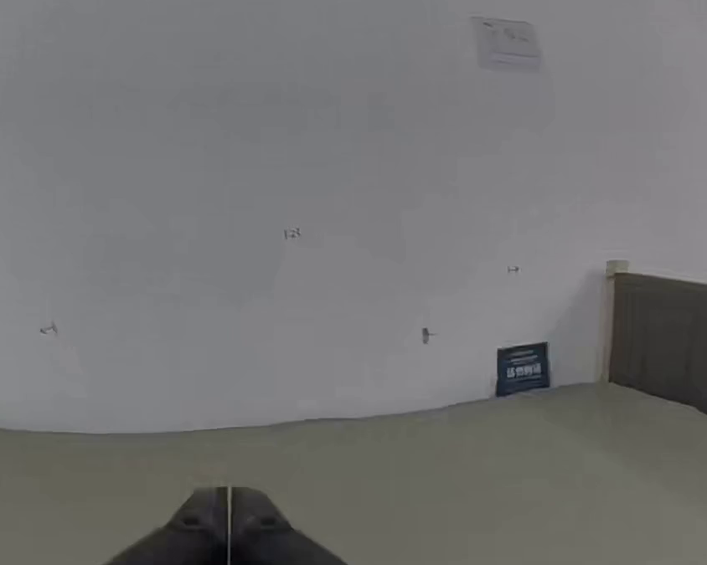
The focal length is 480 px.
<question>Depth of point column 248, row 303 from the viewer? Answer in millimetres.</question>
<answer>About 1142 mm from the camera.</answer>
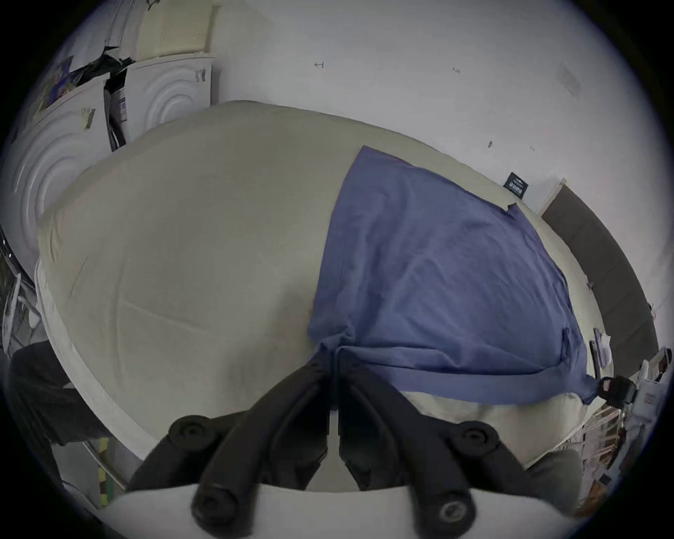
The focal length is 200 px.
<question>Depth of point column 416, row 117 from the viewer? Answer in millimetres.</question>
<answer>About 753 mm from the camera.</answer>
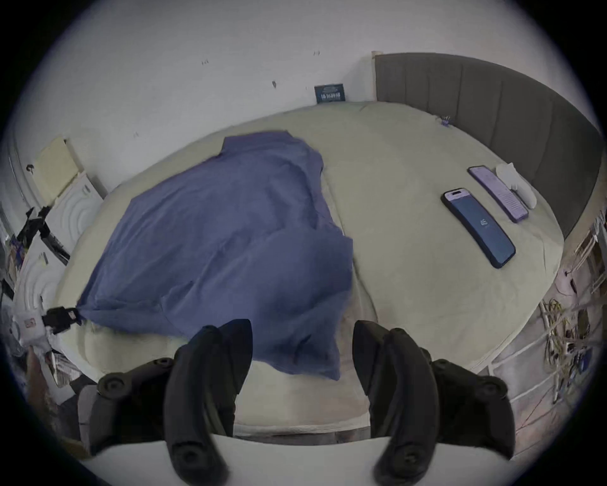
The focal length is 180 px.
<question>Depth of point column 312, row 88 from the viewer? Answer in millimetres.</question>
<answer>About 793 mm from the camera.</answer>
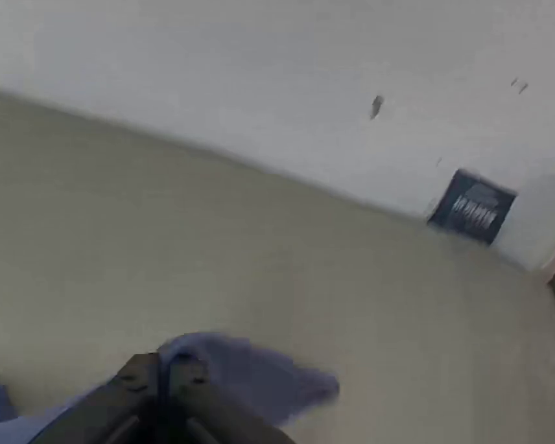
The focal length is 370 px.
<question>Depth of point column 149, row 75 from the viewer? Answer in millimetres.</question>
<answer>About 732 mm from the camera.</answer>
